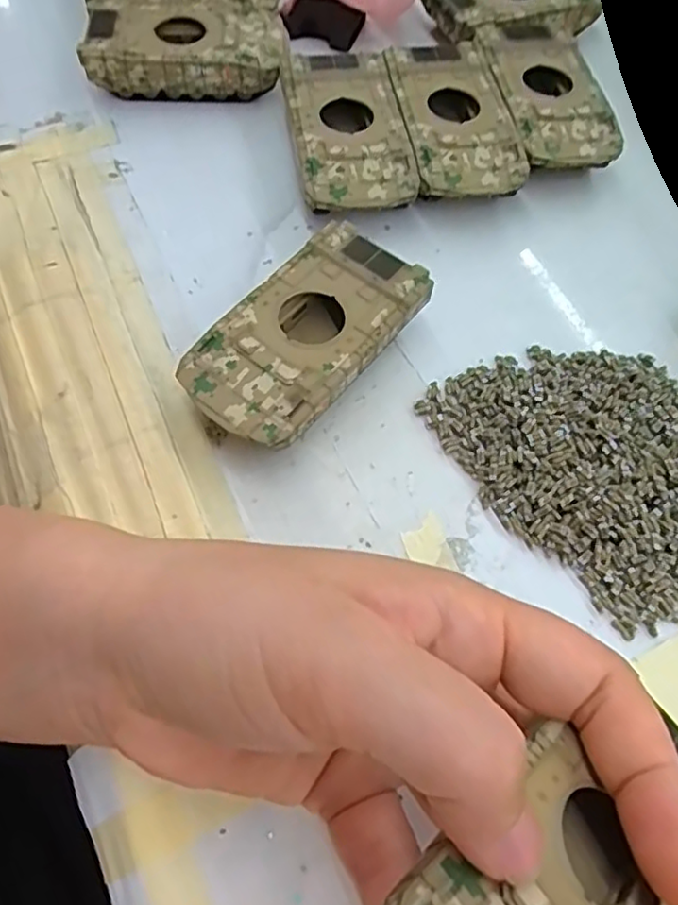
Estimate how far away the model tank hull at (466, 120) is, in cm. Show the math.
Opposite edges: (439, 45), (479, 196)
Physical size ≈ 7.4 cm
Apparent size = √((479 − 439)² + (196 − 45)²) = 156 px
Focal length ≈ 650 px
Depth = focal length × physical size / apparent size = 650 × 7.4 / 156 = 30.8 cm
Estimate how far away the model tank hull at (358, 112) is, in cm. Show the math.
Opposite edges: (284, 34), (321, 211)
Physical size ≈ 8.4 cm
Apparent size = √((321 − 284)² + (211 − 34)²) = 181 px
Depth = focal length × physical size / apparent size = 650 × 8.4 / 181 = 30.2 cm
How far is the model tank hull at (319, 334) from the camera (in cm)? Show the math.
Opposite edges: (212, 424), (386, 250)
Physical size ≈ 9.3 cm
Apparent size = √((386 − 212)² + (424 − 250)²) = 246 px
Depth = focal length × physical size / apparent size = 650 × 9.3 / 246 = 24.6 cm
